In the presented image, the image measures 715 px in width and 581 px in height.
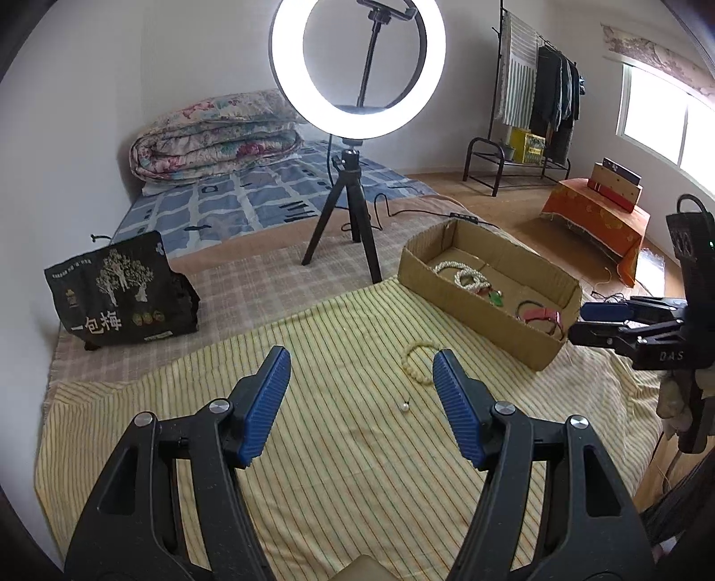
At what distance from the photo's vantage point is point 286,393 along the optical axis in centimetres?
27.0

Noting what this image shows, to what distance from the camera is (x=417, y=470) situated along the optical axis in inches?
8.19

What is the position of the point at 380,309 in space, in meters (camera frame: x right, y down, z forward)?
(0.030, 0.037, 0.373)

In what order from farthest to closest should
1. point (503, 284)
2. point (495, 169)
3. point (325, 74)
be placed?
point (495, 169)
point (325, 74)
point (503, 284)

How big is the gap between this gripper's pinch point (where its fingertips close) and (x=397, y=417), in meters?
0.16

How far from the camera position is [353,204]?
1.264 feet

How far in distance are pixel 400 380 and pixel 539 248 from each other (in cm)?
131.8

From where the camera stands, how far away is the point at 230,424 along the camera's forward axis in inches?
2.67

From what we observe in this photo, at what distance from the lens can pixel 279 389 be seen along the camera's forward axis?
3.86 inches

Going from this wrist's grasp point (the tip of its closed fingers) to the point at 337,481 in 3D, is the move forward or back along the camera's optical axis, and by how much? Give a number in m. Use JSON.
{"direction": "forward", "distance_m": 0.069}

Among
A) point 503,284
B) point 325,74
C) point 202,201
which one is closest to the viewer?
point 503,284

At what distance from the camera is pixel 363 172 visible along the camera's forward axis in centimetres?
95.5

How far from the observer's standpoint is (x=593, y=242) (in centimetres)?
126.6

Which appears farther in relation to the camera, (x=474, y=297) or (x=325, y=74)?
(x=325, y=74)

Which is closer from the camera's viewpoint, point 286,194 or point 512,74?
point 286,194

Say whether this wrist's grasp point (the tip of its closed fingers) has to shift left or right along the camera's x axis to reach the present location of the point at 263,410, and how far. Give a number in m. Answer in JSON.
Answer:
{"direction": "left", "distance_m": 0.032}

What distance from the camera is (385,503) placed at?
0.600 ft

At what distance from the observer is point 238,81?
1051 millimetres

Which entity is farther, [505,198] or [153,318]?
[505,198]

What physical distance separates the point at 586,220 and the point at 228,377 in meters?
1.88

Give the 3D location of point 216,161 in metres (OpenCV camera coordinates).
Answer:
(-0.558, -0.473, 0.900)

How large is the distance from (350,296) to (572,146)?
333.1cm

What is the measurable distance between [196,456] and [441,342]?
31.6cm

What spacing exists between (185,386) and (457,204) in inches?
29.72

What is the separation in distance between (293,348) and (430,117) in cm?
203.9

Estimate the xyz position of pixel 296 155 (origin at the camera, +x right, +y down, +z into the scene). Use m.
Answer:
(-0.285, -0.577, 1.141)

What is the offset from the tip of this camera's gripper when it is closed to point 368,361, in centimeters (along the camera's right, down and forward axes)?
(1.2, 5.7, 17.9)
